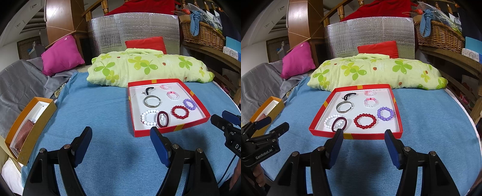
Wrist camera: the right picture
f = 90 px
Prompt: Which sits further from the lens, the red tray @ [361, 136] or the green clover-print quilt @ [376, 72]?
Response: the green clover-print quilt

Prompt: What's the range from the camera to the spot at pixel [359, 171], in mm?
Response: 165 millimeters

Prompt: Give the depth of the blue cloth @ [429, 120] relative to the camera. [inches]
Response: 9.7 inches

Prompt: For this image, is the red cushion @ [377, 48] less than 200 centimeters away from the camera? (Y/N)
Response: Y

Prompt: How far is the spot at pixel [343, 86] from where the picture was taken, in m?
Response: 0.461 meters

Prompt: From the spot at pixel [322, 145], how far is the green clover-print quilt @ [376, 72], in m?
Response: 0.381 meters

